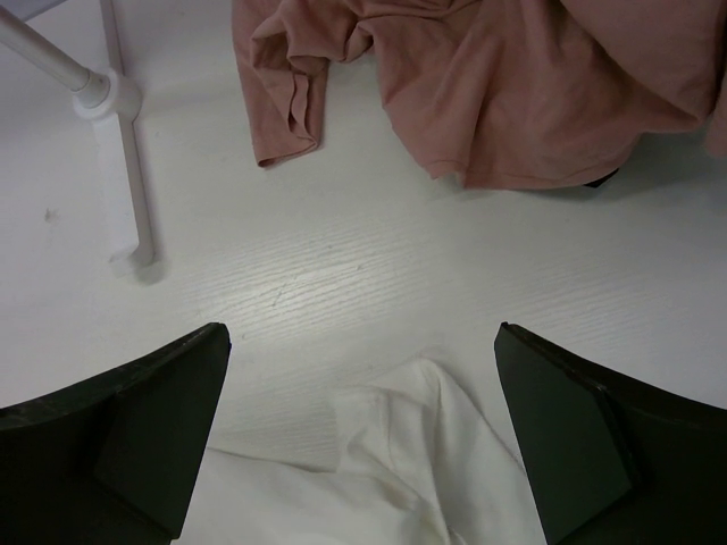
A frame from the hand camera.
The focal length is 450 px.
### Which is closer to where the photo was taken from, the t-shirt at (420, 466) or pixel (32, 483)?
pixel (32, 483)

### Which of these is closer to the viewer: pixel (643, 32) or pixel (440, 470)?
pixel (643, 32)

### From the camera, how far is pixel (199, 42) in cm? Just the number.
42.9

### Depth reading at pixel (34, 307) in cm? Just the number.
42.5

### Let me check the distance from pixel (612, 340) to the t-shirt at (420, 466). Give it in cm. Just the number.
14.7

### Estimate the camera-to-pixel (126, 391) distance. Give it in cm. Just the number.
8.8

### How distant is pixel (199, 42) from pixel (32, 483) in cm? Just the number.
45.8

